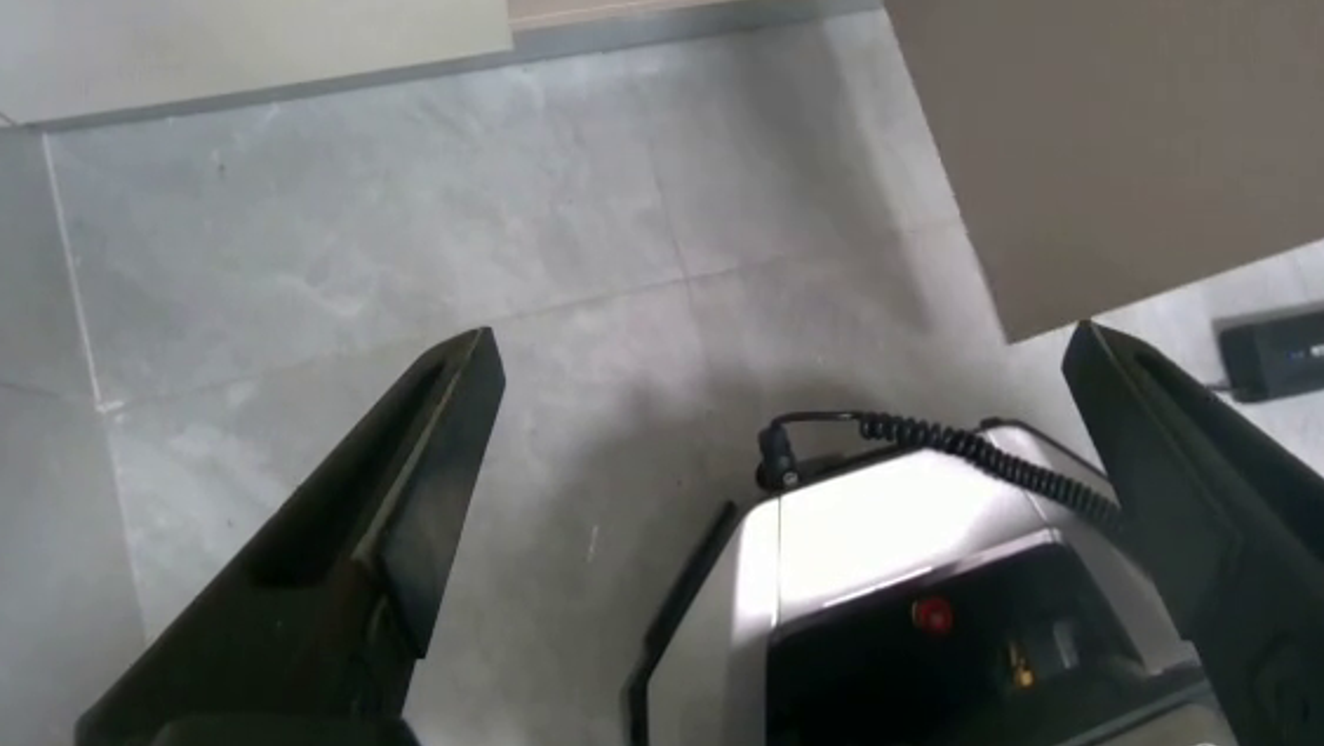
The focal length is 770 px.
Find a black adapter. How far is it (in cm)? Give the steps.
Location: (1311, 344)
Endpoints: (1301, 317), (1315, 389)
Size in pixels = √((1315 − 1301)² + (389 − 317)²) = 73 px
True size ≈ 8.4 cm
Distance = focal length × true size ÷ size in pixels = 770 × 8.4 ÷ 73 = 88.6 cm
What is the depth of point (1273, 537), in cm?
9.0
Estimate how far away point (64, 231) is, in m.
0.667
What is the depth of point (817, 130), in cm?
83.5
